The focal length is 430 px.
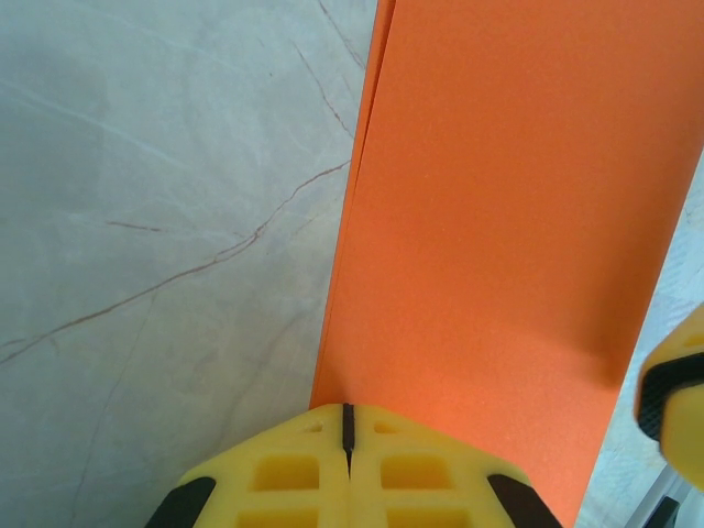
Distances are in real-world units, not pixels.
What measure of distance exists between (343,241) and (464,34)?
1.95 inches

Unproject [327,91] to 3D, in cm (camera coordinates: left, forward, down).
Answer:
(0.3, 7.4, -3.0)

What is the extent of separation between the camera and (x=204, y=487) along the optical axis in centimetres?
5.9

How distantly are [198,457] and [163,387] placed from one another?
1.6 centimetres

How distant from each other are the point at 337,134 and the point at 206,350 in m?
0.043

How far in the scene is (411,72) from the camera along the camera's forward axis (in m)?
0.083

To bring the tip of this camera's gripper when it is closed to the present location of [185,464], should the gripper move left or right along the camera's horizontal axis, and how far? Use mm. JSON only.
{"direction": "left", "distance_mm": 28}

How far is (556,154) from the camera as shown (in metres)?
0.115

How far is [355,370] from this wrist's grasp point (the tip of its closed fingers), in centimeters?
1.3

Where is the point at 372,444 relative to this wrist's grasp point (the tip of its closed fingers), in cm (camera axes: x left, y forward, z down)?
(-0.4, -2.2, -0.6)

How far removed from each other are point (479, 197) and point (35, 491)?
0.098 metres

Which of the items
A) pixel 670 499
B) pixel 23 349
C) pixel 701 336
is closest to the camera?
pixel 23 349

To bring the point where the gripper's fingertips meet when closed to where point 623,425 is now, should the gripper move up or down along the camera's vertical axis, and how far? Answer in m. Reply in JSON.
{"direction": "down", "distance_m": 0.056}

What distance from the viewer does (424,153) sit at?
0.293 ft

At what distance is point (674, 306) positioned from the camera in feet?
0.837

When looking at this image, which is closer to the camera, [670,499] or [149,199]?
[149,199]

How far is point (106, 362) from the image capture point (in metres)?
0.061

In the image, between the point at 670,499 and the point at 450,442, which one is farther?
the point at 670,499

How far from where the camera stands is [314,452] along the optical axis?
69mm

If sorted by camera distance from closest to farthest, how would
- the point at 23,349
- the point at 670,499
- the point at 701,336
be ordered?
the point at 23,349, the point at 701,336, the point at 670,499

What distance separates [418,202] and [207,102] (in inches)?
1.86

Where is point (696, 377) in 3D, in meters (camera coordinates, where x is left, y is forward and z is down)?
(-0.072, 0.087, 0.023)

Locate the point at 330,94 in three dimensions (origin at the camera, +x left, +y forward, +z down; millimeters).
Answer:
(3, 74, -30)

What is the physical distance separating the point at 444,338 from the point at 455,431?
33 millimetres

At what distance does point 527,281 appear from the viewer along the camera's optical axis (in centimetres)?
12.4

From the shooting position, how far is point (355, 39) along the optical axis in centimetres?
7.5
